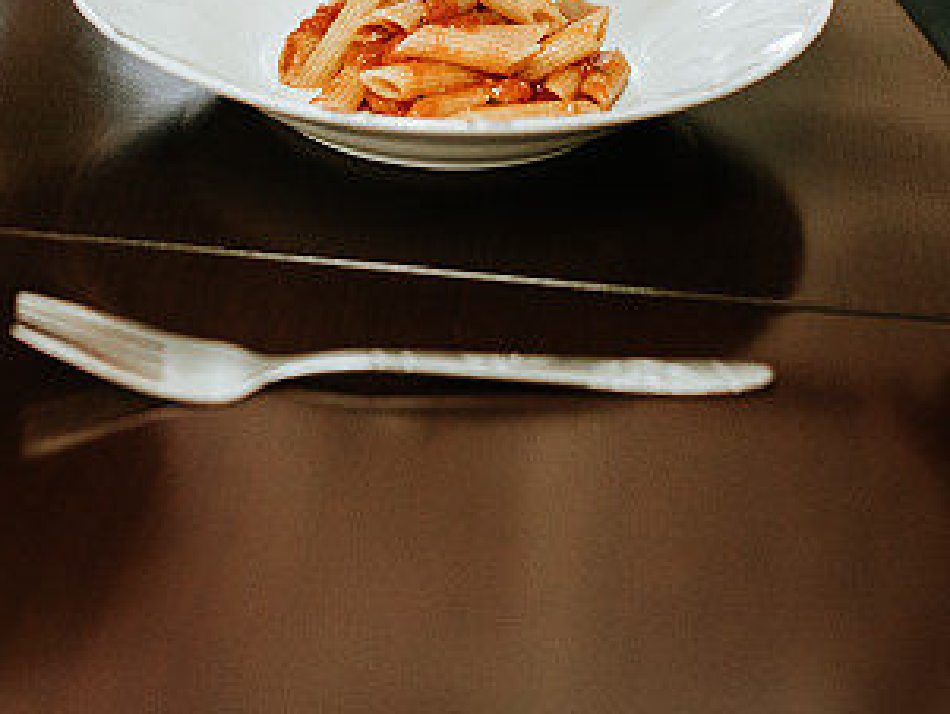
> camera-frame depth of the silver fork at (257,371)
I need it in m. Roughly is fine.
0.76 m
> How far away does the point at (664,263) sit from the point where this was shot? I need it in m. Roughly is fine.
0.82 m
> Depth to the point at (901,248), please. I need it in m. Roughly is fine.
0.83 m
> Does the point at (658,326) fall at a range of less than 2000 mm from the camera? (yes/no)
Yes
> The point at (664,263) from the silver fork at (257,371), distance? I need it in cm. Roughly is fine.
12 cm
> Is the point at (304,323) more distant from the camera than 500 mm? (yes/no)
Yes
